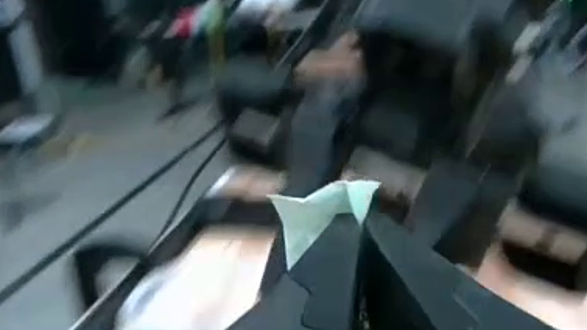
Would you say the point at <394, 312> sits under 14 cm away from the camera? Yes or no?
=> yes
Depth check: is the point at <179, 312> in front of the point at <168, 181> from the camera's point of view? Yes or no?
=> yes
Tell me if the point at <156, 265> is farther away than the point at <461, 123>. Yes or no?
=> yes
Next: the point at <198, 84> or the point at <309, 167>, which is closer to the camera?
=> point at <309, 167>
